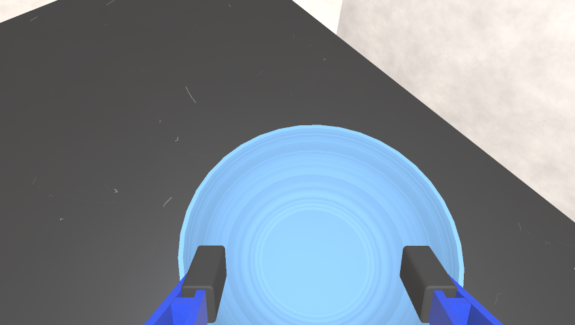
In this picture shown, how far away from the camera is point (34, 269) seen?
27.6cm

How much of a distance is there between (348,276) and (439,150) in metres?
0.152

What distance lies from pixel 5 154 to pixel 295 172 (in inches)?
10.21

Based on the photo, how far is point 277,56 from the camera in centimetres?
39.6

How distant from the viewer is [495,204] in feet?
1.033

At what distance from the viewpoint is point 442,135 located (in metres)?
0.350

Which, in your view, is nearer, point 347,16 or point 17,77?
point 17,77

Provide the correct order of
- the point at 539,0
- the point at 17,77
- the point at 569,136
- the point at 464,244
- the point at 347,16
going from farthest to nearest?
the point at 347,16
the point at 569,136
the point at 539,0
the point at 17,77
the point at 464,244

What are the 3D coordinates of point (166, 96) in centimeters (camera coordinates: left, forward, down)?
(12.1, 36.4, -6.6)

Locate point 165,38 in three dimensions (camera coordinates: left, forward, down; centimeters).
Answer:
(13.5, 40.5, -13.8)

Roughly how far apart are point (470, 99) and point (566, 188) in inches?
9.03

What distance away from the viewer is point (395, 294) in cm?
26.1

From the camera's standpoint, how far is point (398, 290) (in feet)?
0.859

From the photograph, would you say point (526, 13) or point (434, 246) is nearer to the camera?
point (434, 246)

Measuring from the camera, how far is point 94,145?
33.2 centimetres

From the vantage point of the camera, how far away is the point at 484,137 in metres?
0.734

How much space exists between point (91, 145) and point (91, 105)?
4.8cm
